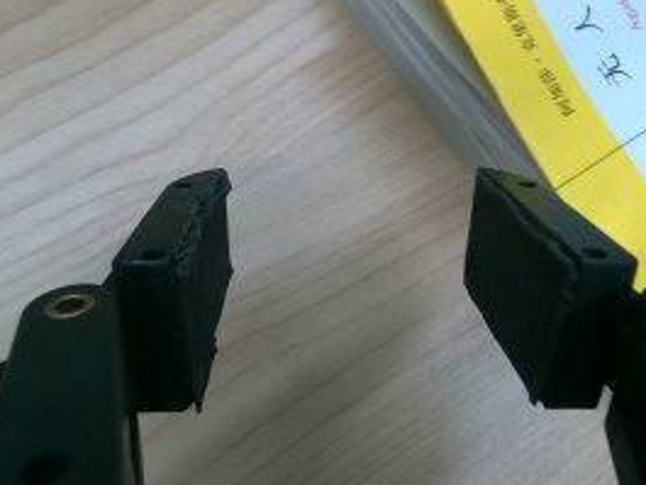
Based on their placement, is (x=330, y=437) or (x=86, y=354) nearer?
(x=86, y=354)

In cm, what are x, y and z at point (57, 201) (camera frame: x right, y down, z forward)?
(-6.2, -1.0, 12.2)

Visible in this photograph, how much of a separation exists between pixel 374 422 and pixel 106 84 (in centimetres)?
10.5

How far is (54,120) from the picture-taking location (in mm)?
128

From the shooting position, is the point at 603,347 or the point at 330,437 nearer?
the point at 603,347

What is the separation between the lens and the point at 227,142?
13.1 centimetres

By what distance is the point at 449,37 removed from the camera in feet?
0.384

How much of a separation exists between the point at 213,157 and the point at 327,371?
5.8cm

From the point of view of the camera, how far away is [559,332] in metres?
0.075

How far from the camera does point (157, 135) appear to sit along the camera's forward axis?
0.130 meters

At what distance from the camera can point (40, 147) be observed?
0.413 feet

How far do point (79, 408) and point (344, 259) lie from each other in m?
0.079

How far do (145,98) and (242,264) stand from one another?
50mm

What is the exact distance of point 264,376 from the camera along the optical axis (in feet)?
0.379

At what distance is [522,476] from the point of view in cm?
11.5

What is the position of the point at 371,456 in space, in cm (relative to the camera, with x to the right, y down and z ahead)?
(1.0, 4.5, 11.3)

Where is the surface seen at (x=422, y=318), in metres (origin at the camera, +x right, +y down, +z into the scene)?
(0.023, 0.017, 0.123)

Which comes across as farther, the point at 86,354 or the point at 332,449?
the point at 332,449

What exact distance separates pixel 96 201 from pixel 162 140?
0.071ft

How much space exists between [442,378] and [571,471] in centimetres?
3.3

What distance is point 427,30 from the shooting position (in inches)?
4.69
